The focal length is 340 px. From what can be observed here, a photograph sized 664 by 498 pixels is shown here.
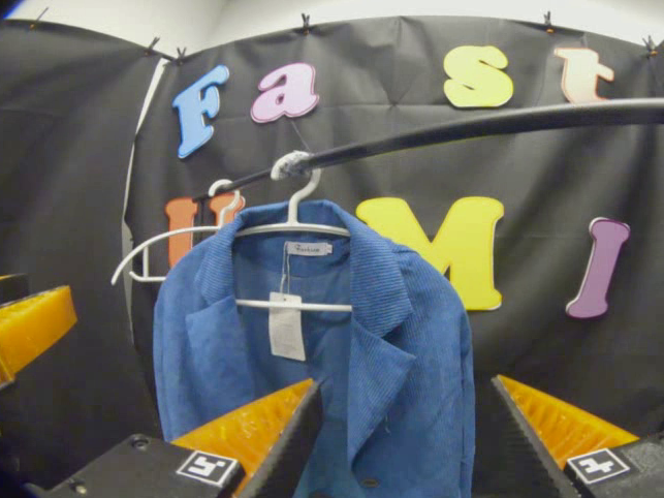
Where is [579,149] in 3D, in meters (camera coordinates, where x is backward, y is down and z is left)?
(-0.663, -0.314, -0.637)

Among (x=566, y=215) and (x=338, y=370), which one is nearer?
(x=338, y=370)

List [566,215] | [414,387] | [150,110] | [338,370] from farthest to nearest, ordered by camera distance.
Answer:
1. [150,110]
2. [566,215]
3. [338,370]
4. [414,387]

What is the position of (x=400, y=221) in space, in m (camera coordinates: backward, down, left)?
(-0.780, -0.075, -0.162)

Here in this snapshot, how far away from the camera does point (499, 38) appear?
75.1cm

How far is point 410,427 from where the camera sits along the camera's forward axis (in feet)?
1.062

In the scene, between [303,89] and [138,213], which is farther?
[138,213]

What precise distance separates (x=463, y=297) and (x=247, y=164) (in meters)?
0.726

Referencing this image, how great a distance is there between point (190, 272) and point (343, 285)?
0.653ft

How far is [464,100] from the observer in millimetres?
781

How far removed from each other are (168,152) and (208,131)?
0.185 metres

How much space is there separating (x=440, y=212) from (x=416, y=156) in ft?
0.588

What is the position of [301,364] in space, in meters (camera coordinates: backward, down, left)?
(-0.417, 0.171, 0.046)

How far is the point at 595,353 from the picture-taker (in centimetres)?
65.4

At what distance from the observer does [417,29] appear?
0.822 meters

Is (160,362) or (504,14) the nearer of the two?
(160,362)

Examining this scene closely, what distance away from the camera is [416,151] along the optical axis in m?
0.800

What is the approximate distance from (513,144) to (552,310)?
0.504 meters

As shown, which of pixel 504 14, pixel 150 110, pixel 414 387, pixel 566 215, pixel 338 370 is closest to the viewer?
pixel 414 387

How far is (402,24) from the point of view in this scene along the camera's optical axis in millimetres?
833

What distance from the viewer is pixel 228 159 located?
959 millimetres

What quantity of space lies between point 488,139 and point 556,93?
11.46 inches

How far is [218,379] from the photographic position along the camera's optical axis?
0.353 meters
